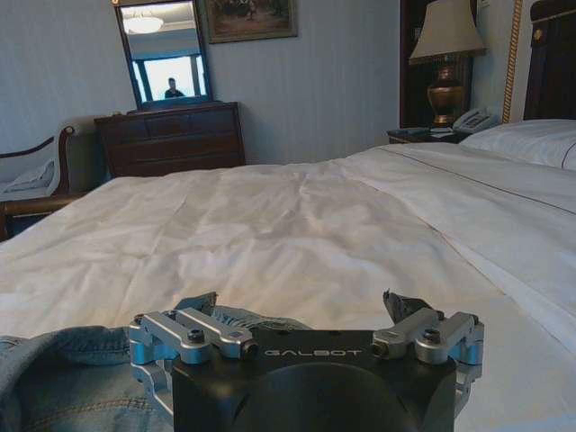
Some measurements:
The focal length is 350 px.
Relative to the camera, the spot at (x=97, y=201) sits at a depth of 120.7 cm.
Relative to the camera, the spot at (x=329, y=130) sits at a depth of 345.9 cm.
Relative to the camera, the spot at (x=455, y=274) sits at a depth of 55.9 cm.
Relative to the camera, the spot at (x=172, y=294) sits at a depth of 61.5 cm.
